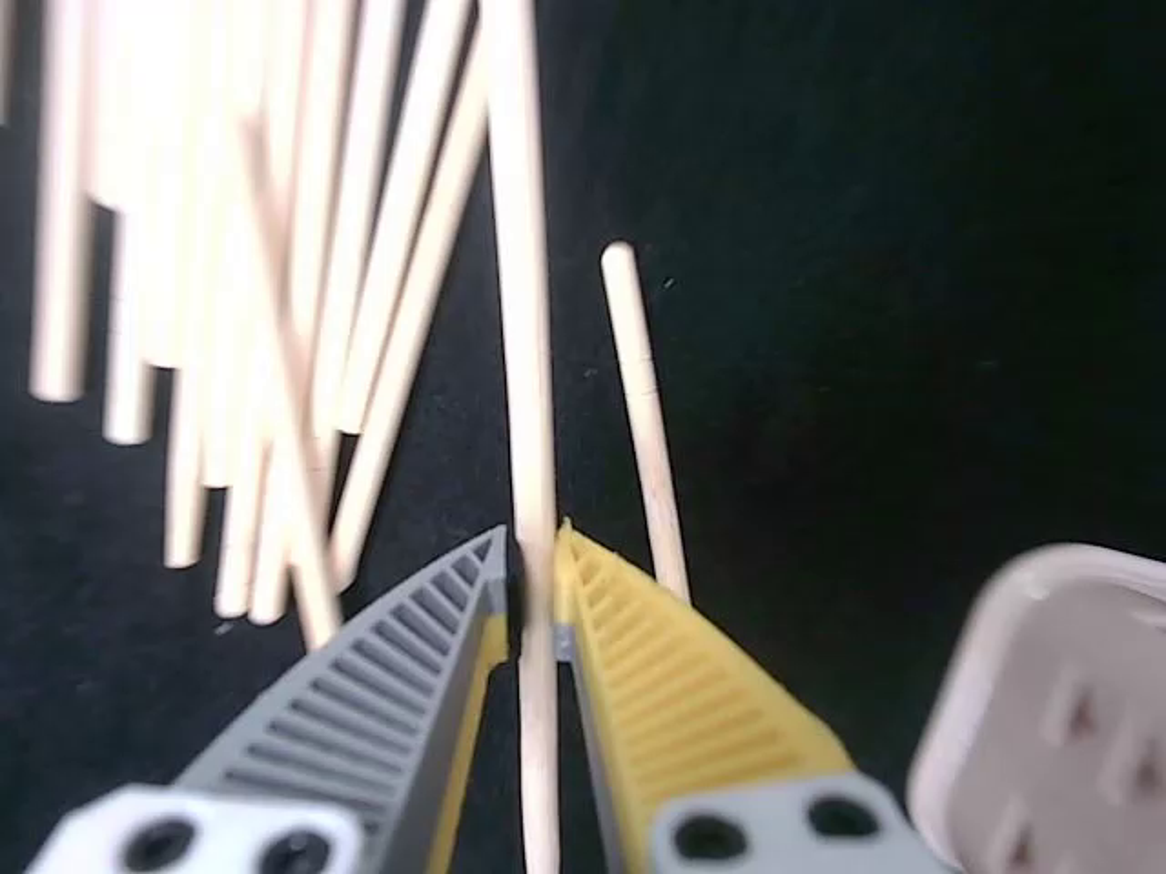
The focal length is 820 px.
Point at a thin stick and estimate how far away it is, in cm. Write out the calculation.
Pixel: (463, 144)
Edge pixels: (337, 582), (486, 64)
Span in pixels = sqrt((486 - 337)**2 + (582 - 64)**2) = 539 px
Real span ~ 9.9 cm
Distance = focal length * real span / span in pixels = 820 * 9.9 / 539 = 15.1 cm
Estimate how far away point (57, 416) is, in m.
0.15
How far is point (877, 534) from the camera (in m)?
0.16
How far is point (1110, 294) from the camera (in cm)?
15.3
